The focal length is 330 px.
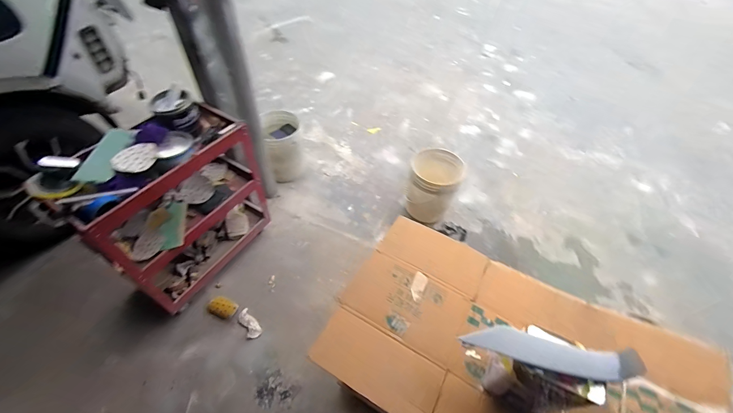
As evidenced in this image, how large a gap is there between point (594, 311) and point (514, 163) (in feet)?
5.008

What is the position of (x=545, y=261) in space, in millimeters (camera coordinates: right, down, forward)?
(1006, 308, 1831)

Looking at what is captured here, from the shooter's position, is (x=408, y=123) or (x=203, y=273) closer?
(x=203, y=273)

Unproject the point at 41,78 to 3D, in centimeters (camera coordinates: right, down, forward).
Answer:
(-131.6, -51.9, 131.6)

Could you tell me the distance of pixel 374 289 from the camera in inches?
40.71

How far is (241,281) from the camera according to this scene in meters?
1.657

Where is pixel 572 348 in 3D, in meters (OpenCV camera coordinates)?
(0.437, 0.301, 0.689)

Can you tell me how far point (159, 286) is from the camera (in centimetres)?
142.2

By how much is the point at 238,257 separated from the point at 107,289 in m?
0.547

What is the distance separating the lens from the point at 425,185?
1670mm

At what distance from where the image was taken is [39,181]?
1005 mm

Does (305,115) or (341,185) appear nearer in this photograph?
(341,185)

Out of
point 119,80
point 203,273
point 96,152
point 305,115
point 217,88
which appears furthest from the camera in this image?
point 305,115

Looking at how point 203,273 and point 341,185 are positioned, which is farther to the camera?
point 341,185

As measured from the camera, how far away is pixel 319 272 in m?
1.718

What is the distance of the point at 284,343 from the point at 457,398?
35.33 inches

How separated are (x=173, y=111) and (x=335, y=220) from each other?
1.036 m

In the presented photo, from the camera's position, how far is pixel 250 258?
172.2 cm

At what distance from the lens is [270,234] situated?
6.064 ft

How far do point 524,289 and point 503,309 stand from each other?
4.18 inches

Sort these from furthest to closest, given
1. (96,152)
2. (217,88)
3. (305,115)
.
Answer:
(305,115), (217,88), (96,152)

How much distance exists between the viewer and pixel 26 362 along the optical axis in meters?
1.319

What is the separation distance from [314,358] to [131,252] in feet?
2.892
